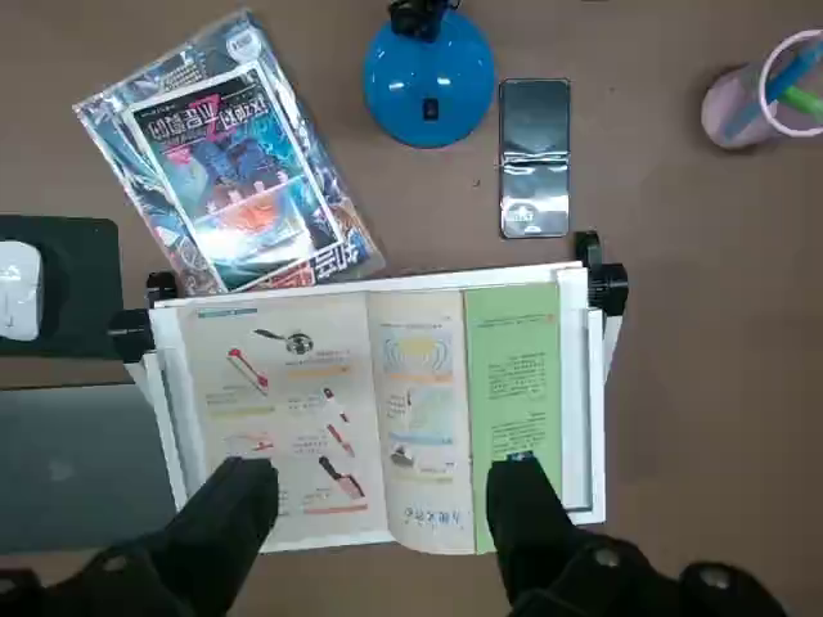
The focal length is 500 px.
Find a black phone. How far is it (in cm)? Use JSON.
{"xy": [533, 156], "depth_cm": 53.9}
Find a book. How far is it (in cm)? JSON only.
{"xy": [386, 399], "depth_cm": 44.7}
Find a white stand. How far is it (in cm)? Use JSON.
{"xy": [598, 386], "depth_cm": 46.1}
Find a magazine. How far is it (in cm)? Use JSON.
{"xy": [232, 156], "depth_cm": 51.7}
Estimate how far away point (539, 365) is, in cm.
43.3
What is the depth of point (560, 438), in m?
0.450
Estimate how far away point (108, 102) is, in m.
0.523
